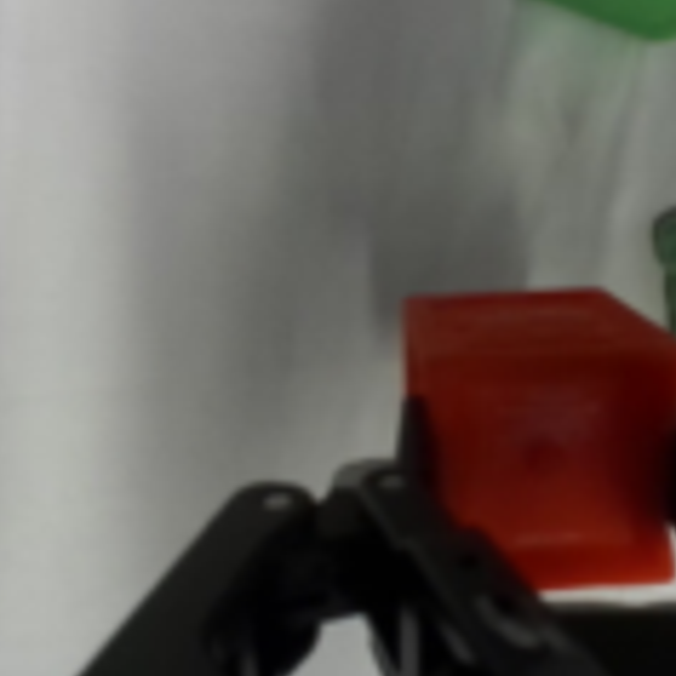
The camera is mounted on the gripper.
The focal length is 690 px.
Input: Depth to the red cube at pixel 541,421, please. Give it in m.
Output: 0.133
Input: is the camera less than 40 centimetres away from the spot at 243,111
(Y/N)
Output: Y
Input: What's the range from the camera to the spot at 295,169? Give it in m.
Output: 0.245
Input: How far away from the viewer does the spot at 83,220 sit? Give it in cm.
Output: 25.2
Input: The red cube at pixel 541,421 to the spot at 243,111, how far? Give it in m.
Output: 0.160
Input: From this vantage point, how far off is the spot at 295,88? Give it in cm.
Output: 23.8
